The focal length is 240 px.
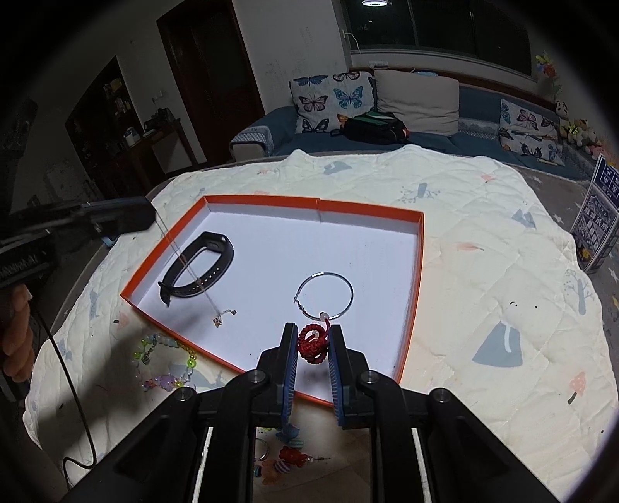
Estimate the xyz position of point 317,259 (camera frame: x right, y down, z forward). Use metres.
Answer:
(0.007, -0.008, 0.236)

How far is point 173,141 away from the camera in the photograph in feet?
7.063

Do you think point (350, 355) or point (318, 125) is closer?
point (350, 355)

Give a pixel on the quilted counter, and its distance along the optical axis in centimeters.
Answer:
(503, 290), 16.4 centimeters

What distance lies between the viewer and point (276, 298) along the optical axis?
21.5 centimetres

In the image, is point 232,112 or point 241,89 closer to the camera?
point 241,89

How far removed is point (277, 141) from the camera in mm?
1357

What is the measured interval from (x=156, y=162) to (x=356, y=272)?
330.7 centimetres

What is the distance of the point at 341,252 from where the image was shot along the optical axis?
236 mm

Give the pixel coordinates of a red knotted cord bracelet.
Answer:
(312, 344)

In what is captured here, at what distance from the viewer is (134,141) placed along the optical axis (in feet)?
5.556

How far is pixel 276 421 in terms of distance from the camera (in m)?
0.065

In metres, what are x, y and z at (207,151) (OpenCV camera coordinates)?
(-1.148, -1.304, 2.247)

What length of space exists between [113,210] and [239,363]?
14.7 centimetres

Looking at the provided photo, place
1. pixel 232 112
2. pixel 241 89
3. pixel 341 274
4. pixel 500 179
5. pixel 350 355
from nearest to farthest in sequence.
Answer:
1. pixel 350 355
2. pixel 341 274
3. pixel 500 179
4. pixel 241 89
5. pixel 232 112

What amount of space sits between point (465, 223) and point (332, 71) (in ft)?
6.354

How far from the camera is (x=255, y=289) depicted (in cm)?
22.6

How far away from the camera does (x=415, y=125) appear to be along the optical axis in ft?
4.269

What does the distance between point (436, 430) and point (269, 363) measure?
67 millimetres
